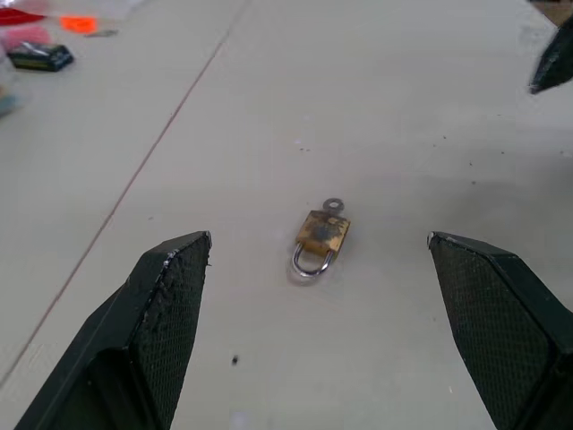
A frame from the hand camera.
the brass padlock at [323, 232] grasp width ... 2.3 centimetres
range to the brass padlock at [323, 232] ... 18.2 centimetres
